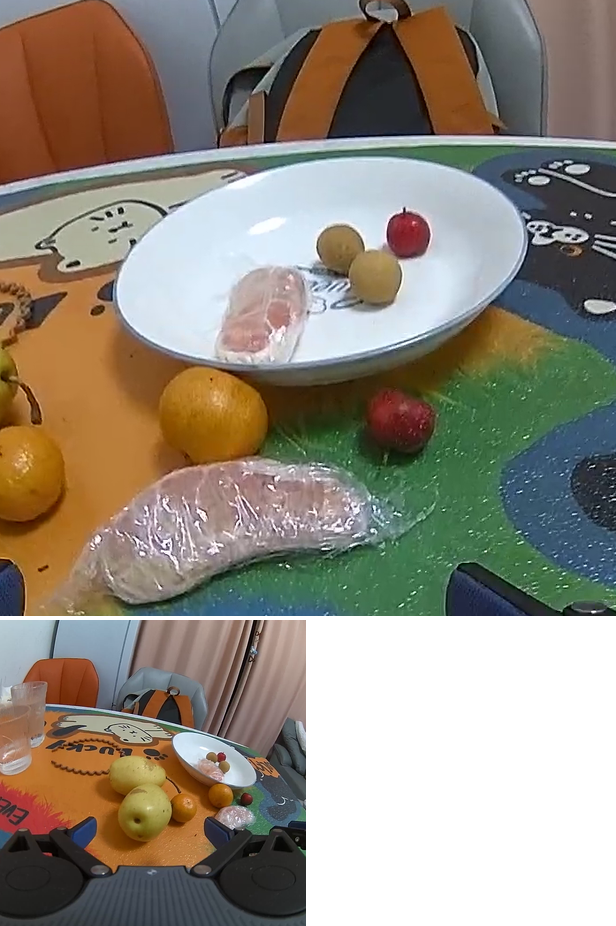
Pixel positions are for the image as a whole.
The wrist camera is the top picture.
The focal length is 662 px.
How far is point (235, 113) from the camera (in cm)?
84.1
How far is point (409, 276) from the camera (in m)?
0.34
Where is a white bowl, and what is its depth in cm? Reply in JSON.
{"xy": [468, 239], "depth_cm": 32.4}
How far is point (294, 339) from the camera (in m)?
0.29
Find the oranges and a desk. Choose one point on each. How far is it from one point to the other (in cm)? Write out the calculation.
Oranges: pixel (212, 413), depth: about 24.8 cm
Desk: pixel (521, 495), depth: about 22.6 cm
Difference across the image: about 11.8 cm
Depth difference = 24.8 - 22.6 = 2.2 cm
Straight-line distance = sqrt(difference across the image^2 + depth difference^2) = sqrt(11.8^2 + 2.2^2) = 12.0 cm
